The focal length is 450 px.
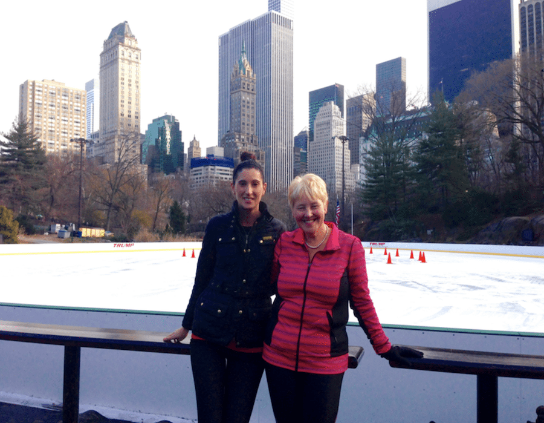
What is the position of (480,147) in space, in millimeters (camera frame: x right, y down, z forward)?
(15191, -4674, 33125)

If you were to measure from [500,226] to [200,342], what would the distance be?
24651mm

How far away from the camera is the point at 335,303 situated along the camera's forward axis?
1907 mm

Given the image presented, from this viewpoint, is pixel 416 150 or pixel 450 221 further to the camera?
pixel 416 150

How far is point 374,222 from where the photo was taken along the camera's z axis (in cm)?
3409

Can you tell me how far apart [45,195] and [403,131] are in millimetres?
30308

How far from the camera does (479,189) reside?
91.2 feet

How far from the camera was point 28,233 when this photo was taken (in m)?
29.6

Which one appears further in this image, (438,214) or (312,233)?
(438,214)

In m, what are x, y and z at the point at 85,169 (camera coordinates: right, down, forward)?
(-20.12, -4.57, 49.00)

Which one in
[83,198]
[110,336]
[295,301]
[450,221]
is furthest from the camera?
[83,198]

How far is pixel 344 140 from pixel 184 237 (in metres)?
12.9

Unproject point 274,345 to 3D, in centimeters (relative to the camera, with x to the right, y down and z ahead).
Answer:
(1, 56, 191)

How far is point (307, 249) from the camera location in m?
1.98

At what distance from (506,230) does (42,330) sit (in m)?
23.8

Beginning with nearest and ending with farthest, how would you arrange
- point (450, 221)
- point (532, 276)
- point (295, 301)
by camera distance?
point (295, 301), point (532, 276), point (450, 221)

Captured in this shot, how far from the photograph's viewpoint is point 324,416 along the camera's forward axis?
1.84 metres

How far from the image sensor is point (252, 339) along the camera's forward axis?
6.46ft

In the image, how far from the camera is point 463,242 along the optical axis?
25469mm

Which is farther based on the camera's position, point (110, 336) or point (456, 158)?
point (456, 158)

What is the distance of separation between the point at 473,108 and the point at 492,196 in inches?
312

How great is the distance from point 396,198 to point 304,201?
31963mm

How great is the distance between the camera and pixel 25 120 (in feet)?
129
